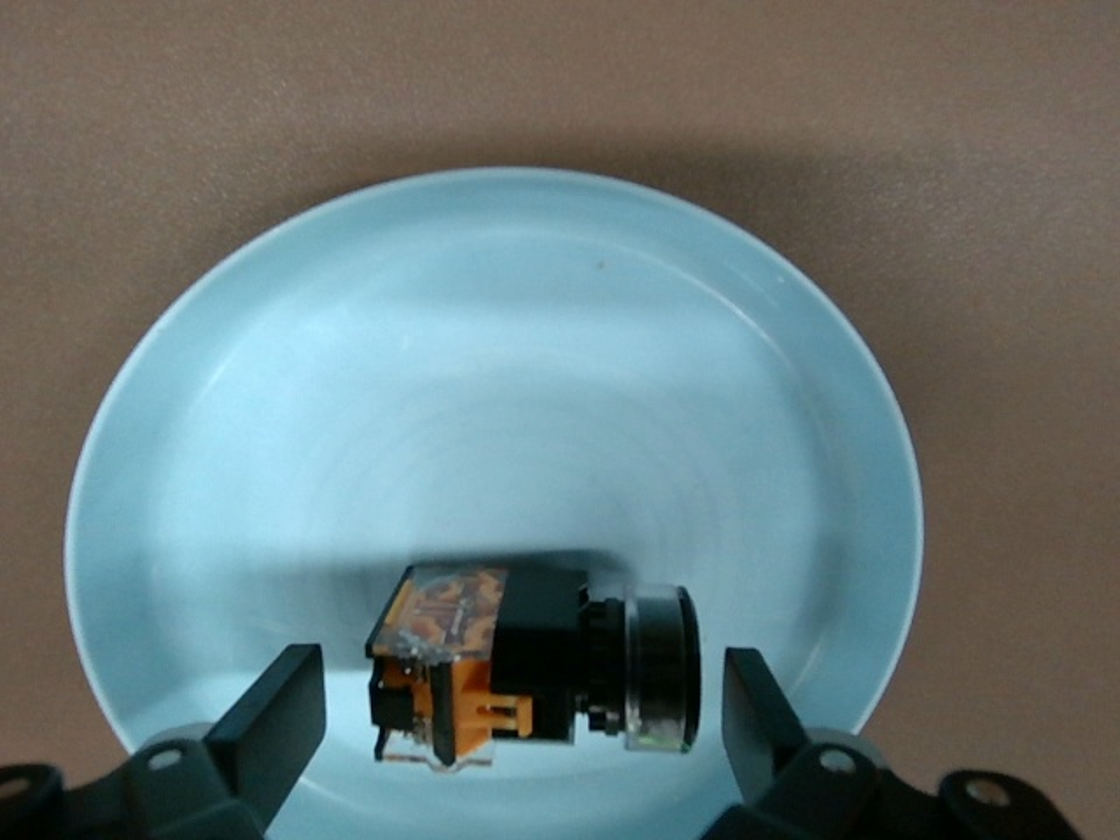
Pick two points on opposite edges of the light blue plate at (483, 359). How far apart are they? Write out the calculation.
Physical size ~ 17.6 cm
Opposite edges: (70, 504), (919, 504)
Size in the image = 919 - 70 = 849 px
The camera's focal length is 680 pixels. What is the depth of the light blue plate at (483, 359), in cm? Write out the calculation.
Depth = focal length * physical size / size in the image = 680 * 17.6 / 849 = 14.1 cm
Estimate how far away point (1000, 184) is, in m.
0.151
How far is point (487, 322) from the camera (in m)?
0.144
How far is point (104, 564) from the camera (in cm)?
13.9
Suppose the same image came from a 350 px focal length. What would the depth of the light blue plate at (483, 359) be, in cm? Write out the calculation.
Depth = focal length * physical size / size in the image = 350 * 17.6 / 849 = 7.3 cm
